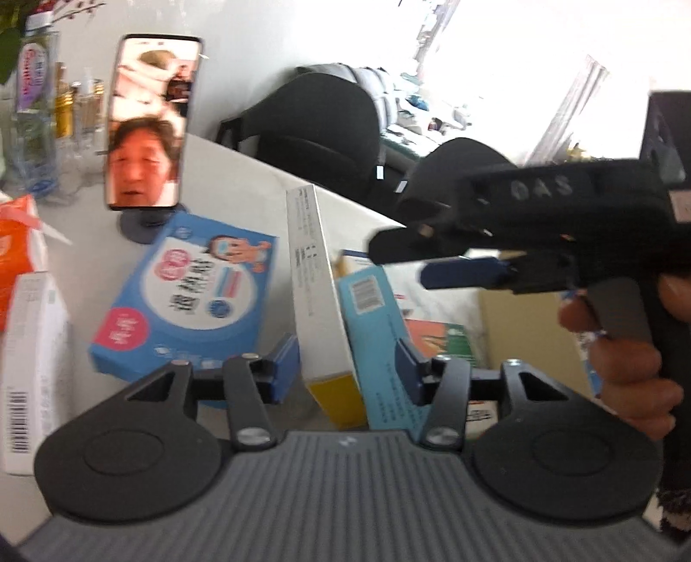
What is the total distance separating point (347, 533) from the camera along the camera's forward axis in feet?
0.122

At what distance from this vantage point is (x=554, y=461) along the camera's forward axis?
4.6 cm

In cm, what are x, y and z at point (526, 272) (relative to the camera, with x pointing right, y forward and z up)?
(10.1, 16.2, -0.2)

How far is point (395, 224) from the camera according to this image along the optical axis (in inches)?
18.71

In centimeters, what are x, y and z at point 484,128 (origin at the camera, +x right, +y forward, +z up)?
(194.8, 397.8, 198.9)

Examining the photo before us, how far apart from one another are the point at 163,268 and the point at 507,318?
34.0cm

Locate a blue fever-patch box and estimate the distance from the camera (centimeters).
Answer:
[190,298], 20.7 centimeters

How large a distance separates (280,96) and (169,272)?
0.934 metres

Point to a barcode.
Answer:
(365, 295)

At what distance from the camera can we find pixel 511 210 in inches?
3.30

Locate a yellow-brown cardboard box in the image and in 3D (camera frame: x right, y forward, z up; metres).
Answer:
(518,320), at (0.178, 0.298, -0.054)

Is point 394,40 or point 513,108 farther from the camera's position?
point 513,108

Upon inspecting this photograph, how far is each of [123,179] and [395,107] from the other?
2.707 meters

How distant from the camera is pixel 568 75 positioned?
3.073 metres

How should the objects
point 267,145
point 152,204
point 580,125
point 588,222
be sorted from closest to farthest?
point 588,222, point 152,204, point 267,145, point 580,125

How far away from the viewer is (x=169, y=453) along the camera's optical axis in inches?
1.97

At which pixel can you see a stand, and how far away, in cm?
(146, 225), 29.4 cm

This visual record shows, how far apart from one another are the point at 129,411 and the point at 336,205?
16.54 inches

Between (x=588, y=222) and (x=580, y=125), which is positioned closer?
(x=588, y=222)

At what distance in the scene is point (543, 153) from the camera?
3827 mm

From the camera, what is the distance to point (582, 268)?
10.3 cm
